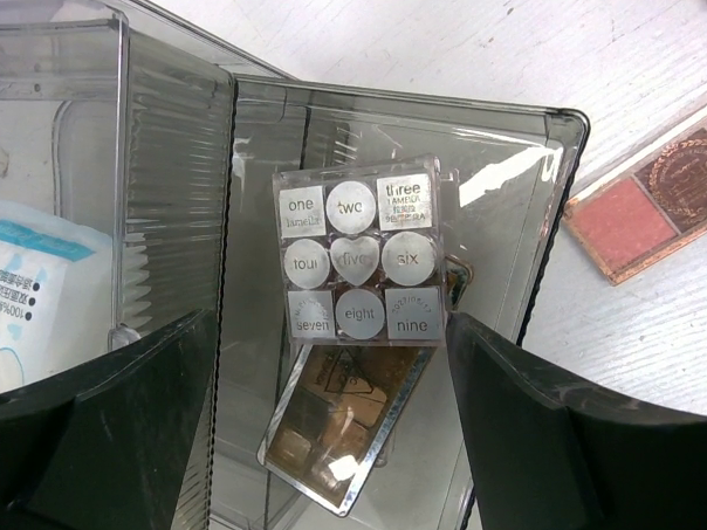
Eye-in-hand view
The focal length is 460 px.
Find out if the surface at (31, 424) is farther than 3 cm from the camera Yes.
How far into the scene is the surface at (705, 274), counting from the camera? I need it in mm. Around 211 mm.
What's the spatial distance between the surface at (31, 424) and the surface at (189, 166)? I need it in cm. Around 10.8 cm.
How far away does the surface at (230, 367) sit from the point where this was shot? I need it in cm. Around 31.7 cm.
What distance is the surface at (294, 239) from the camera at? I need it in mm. Around 184 mm.
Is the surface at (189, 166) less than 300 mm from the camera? Yes.
